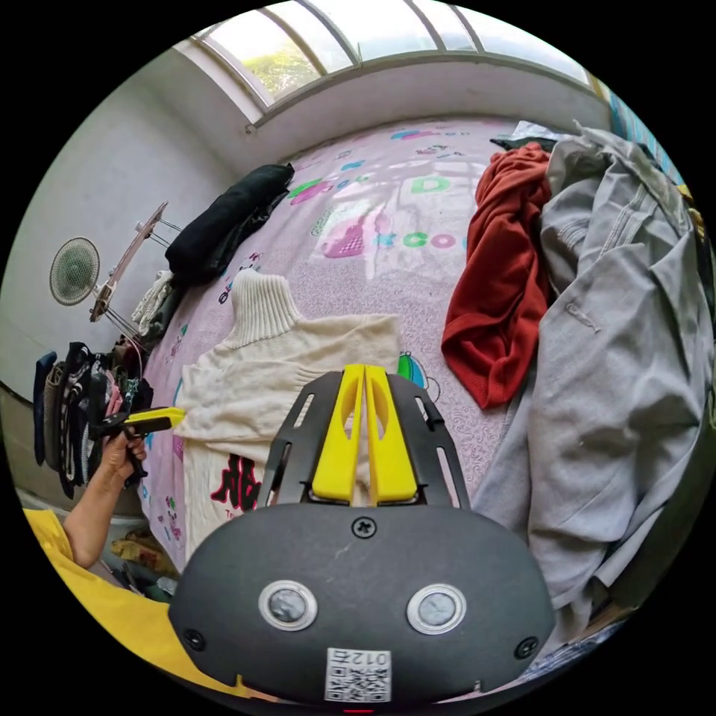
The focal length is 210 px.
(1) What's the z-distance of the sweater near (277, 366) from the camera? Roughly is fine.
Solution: about 11 in
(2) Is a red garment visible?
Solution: yes
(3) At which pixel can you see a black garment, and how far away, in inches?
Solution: (223, 216), 19 in
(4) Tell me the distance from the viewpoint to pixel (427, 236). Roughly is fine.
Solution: about 11 in
